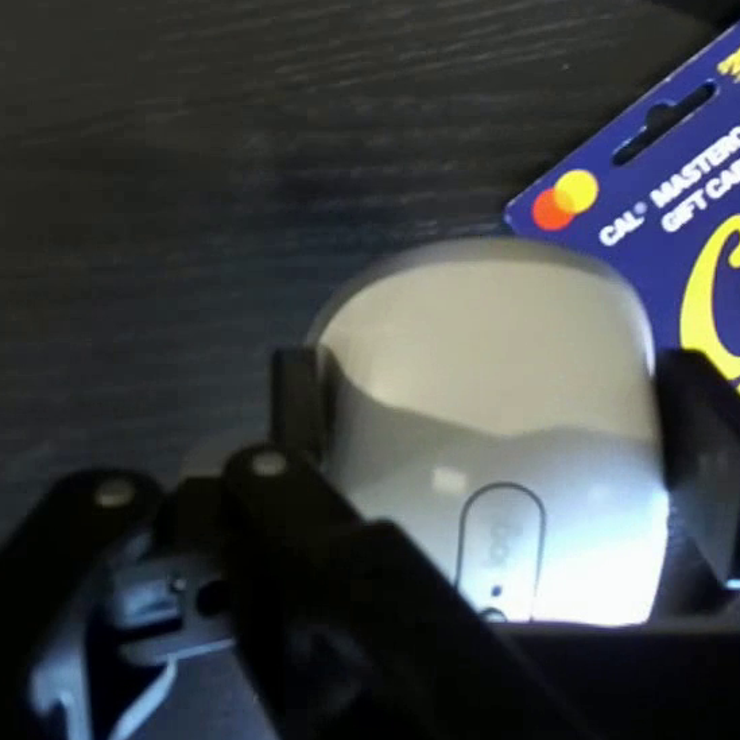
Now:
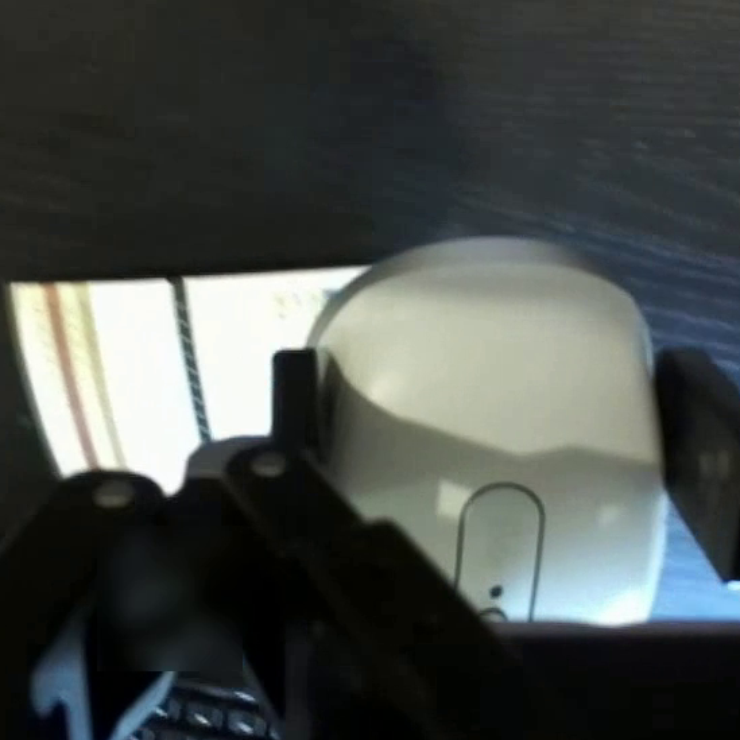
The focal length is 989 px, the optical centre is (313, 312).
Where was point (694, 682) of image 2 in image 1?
on the gripper
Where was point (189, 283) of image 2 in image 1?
out of view
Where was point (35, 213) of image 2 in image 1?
out of view
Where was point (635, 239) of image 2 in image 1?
out of view
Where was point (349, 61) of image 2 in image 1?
out of view
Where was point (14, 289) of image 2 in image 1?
out of view
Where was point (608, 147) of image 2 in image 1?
out of view
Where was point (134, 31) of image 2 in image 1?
out of view
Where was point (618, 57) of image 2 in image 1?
out of view
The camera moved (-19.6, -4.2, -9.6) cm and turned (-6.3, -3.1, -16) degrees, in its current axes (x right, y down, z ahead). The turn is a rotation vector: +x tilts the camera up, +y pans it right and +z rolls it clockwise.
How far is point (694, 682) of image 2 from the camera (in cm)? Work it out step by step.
Match in image 1: it moves with the camera, so can't triangulate
Estimated depth ≈ 9.0 cm
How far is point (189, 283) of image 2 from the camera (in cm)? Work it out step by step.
Match in image 1: out of view, so can't triangulate
Estimated depth ≈ 37.4 cm
